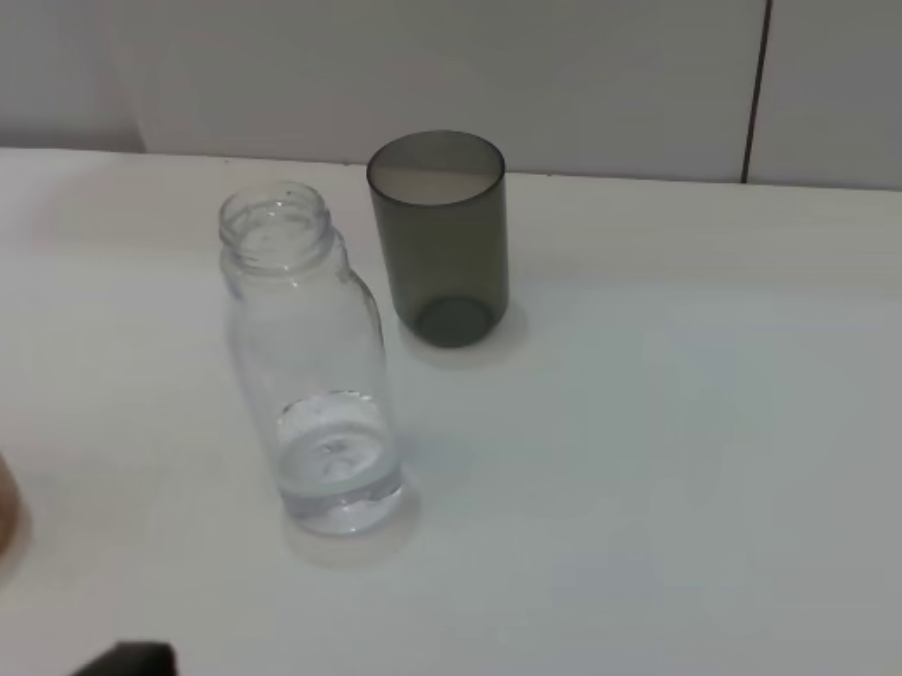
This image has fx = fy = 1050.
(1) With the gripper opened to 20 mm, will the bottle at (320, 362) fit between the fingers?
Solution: No.
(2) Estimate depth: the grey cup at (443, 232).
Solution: 490 mm.
